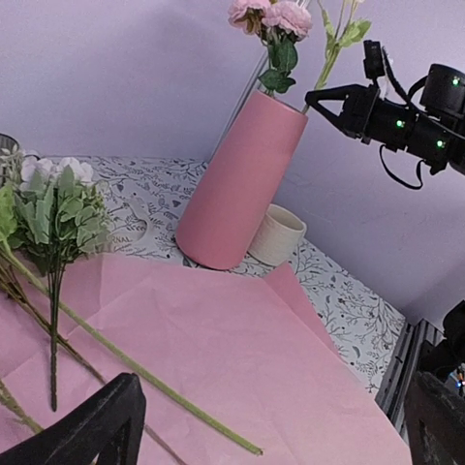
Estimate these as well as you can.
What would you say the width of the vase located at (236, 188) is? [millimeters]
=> 104
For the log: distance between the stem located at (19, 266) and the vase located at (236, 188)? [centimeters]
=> 29.8
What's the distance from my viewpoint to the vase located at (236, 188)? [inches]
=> 18.0
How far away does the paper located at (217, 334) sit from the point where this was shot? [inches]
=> 15.7
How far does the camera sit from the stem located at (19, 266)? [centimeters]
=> 27.9
